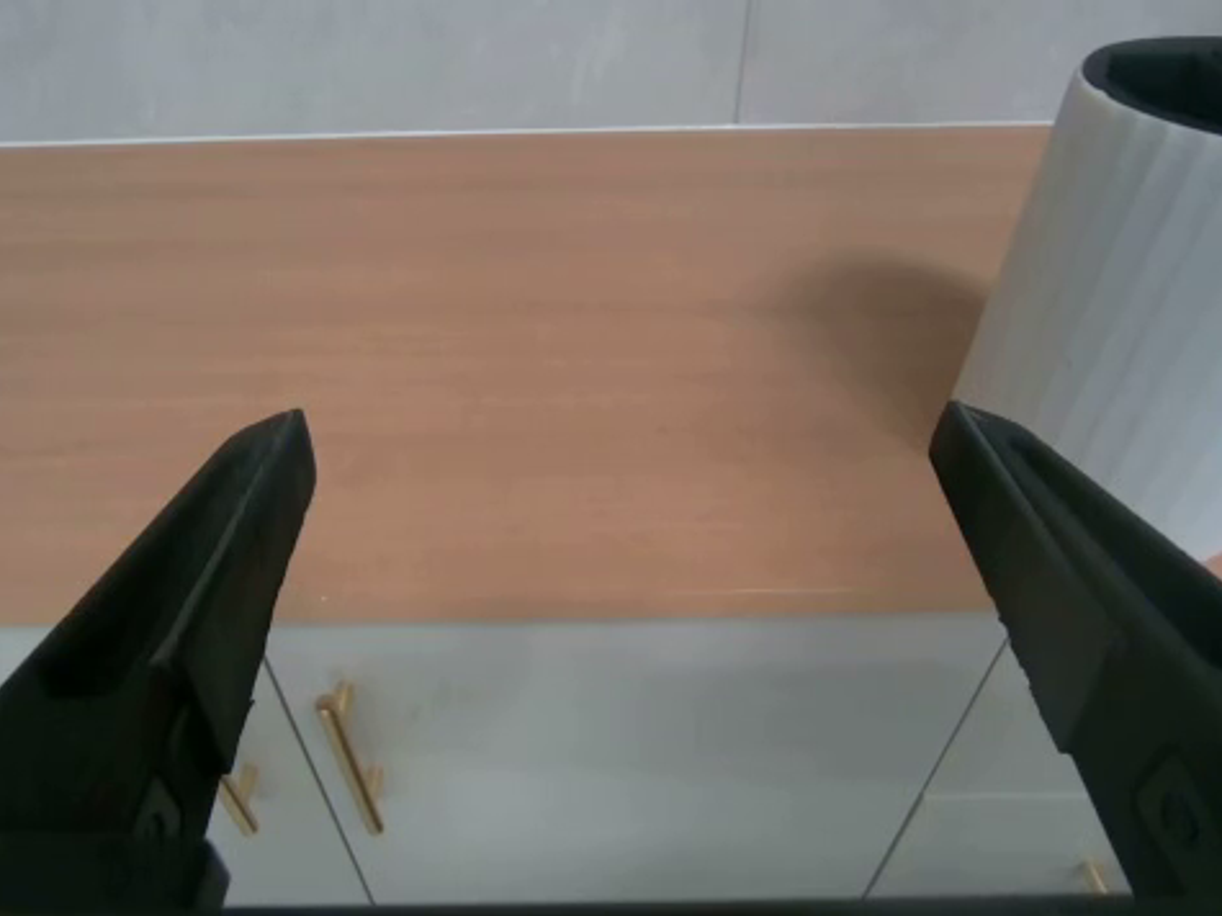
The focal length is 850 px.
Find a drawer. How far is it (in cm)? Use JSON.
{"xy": [680, 760], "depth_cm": 53.0}
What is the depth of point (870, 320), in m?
0.57
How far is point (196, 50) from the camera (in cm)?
79.0
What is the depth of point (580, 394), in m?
0.51
